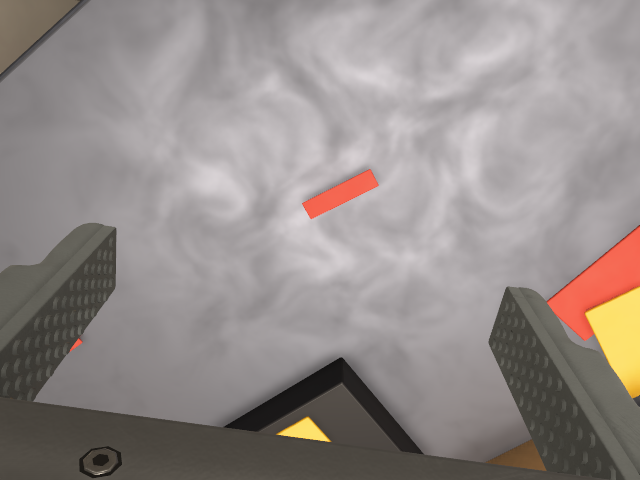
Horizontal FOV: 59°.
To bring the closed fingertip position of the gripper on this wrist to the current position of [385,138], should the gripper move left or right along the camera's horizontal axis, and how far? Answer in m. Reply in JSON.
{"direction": "right", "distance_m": 0.048}

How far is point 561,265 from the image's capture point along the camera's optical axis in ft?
1.40

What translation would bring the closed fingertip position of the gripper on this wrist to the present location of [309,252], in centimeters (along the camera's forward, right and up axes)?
(26.3, -0.5, 0.4)

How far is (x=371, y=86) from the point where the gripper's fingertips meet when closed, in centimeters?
24.7

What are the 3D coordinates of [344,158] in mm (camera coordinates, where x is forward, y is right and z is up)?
(397, 17, 57)

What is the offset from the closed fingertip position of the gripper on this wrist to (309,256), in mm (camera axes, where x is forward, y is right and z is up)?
(264, -5, 1)

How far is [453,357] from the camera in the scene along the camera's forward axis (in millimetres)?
460

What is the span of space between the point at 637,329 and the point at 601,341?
0.03 metres

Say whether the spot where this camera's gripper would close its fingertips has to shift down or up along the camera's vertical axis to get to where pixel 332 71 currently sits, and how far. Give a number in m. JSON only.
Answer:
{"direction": "up", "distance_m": 0.125}

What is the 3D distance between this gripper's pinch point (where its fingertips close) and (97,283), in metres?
0.06

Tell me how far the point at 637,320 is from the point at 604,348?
0.03 meters

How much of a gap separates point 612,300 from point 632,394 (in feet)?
0.32

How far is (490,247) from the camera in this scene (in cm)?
42.1

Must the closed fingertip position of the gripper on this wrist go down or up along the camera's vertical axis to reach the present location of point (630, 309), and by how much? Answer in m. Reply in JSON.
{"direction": "down", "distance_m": 0.040}

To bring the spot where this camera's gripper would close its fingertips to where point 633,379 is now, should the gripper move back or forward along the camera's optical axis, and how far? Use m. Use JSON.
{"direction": "forward", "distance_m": 0.296}

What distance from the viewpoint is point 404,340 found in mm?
454

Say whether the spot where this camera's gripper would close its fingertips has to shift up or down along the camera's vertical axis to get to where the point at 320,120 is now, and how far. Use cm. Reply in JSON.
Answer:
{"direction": "up", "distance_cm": 9.6}

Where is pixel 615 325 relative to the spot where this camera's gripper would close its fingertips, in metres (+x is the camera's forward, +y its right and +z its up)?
(0.274, 0.233, -0.053)

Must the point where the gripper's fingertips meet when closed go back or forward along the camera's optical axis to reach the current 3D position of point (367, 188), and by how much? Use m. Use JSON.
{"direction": "forward", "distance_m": 0.236}

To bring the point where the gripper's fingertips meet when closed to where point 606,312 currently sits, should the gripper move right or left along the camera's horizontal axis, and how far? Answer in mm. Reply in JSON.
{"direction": "right", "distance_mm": 223}
